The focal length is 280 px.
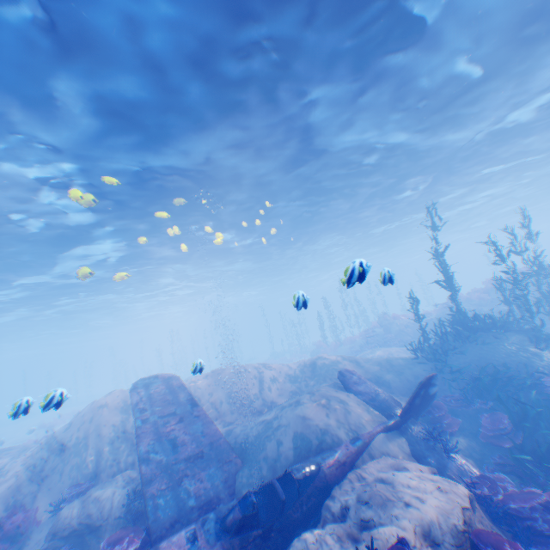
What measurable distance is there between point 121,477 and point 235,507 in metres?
5.73

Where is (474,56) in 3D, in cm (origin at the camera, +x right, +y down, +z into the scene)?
(762, -834, 1049)

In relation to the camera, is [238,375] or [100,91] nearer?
[100,91]

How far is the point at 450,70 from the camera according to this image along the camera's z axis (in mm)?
10883

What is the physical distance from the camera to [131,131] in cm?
1021

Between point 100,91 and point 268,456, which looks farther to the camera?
point 100,91

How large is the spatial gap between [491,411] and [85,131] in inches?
668

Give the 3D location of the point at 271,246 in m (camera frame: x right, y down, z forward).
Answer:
(-0.31, -2.98, 28.45)

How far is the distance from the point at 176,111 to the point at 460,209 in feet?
108

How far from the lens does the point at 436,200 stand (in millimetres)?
26422

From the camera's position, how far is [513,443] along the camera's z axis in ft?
26.1

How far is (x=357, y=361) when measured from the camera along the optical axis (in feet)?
43.7

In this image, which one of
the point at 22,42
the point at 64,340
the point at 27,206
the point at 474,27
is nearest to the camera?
the point at 22,42

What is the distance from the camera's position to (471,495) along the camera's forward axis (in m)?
5.85

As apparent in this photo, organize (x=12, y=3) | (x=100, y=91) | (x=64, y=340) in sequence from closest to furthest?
(x=12, y=3) < (x=100, y=91) < (x=64, y=340)

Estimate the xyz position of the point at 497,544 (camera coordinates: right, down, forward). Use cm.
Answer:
(377, 458, 467)

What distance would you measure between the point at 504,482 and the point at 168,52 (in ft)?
47.8

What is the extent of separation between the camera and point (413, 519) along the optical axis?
16.1ft

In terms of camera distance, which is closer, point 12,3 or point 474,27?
point 12,3

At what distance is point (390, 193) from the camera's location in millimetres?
22031

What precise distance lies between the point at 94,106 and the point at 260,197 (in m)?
9.95

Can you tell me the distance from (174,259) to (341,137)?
59.7 ft

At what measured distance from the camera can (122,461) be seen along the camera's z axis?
1024 cm
